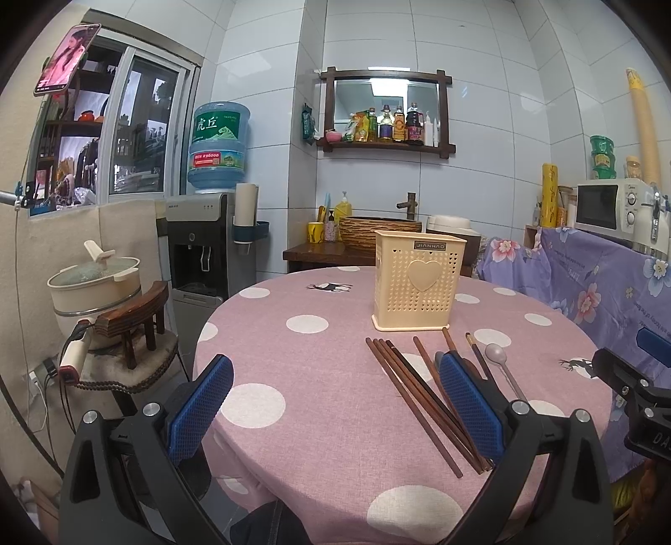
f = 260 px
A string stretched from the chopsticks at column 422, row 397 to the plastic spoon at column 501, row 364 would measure fifteen centimetres.
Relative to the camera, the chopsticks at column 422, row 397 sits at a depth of twenty-five centimetres.
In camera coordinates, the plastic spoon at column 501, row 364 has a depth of thirty centimetres.
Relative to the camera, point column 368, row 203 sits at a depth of one hundred forty centimetres.
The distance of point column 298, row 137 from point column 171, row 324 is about one hundred eight centimetres.
